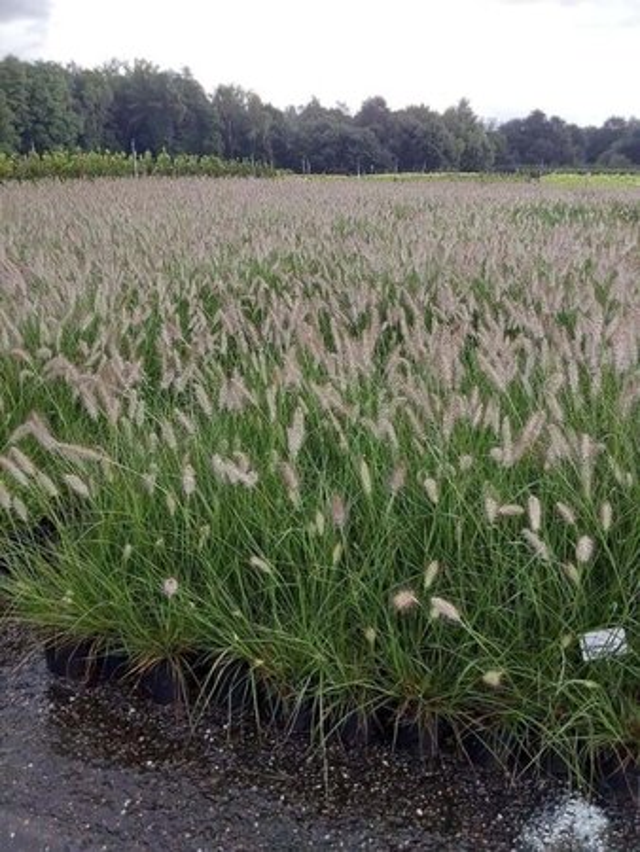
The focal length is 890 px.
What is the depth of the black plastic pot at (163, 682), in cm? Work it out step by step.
Edge pixels: (163, 660), (163, 705)
Actual size: about 13.5 cm
Size in pixels = 705 - 660 = 45 px
Distance = focal length * actual size / size in pixels = 890 * 13.5 / 45 = 267.0 cm
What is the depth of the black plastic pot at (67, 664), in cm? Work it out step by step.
Edge pixels: (44, 657), (98, 657)
Actual size: about 16.7 cm
Size in pixels = 98 - 44 = 54 px
Distance = focal length * actual size / size in pixels = 890 * 16.7 / 54 = 275.2 cm
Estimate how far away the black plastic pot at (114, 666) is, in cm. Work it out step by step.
Edge pixels: (98, 667), (127, 667)
Actual size: about 9.1 cm
Size in pixels = 127 - 98 = 29 px
Distance = focal length * actual size / size in pixels = 890 * 9.1 / 29 = 279.3 cm
